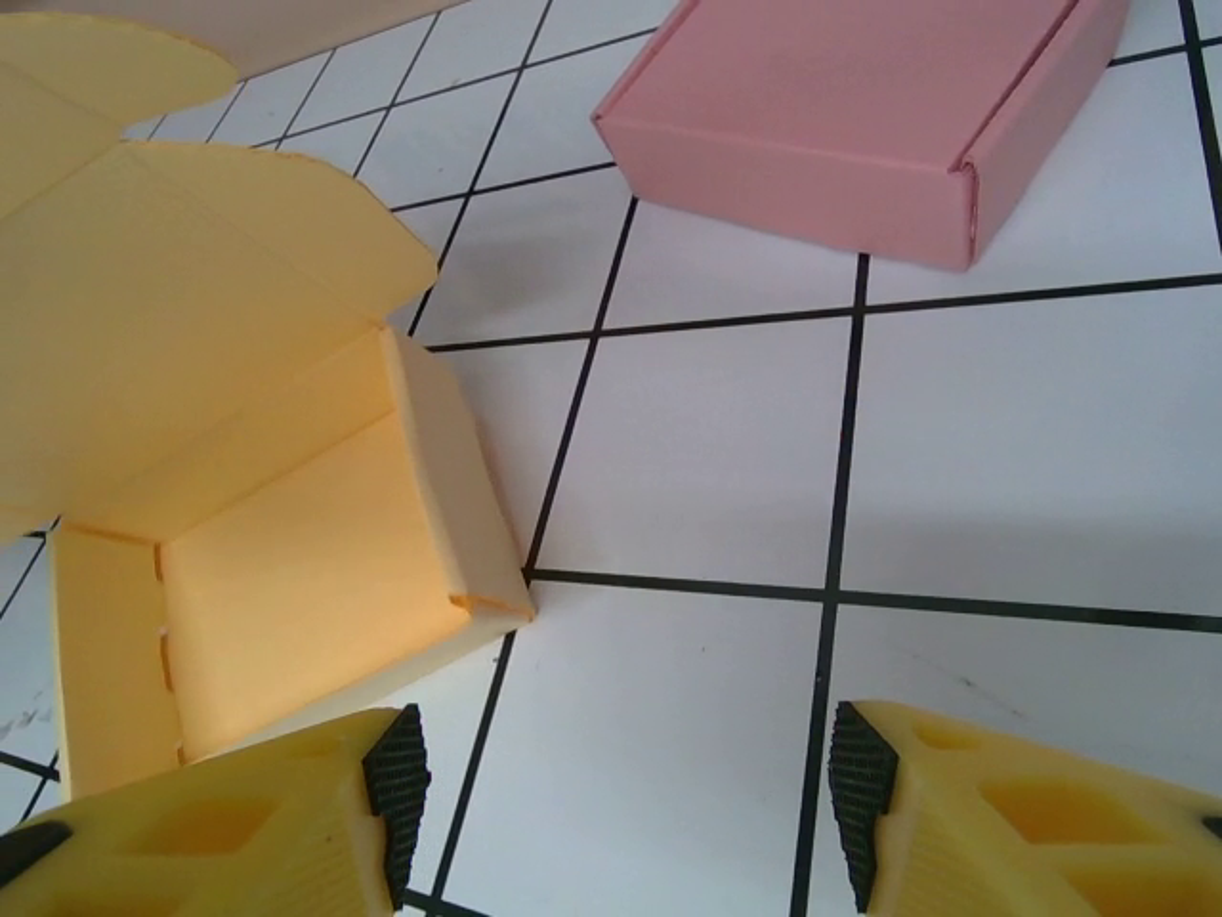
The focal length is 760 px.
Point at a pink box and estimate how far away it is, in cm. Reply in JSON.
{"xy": [888, 128], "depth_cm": 22.8}
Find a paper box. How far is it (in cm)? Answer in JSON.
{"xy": [281, 543], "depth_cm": 29.1}
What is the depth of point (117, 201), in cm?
17.9
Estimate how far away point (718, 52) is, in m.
0.283
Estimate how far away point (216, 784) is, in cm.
7.0
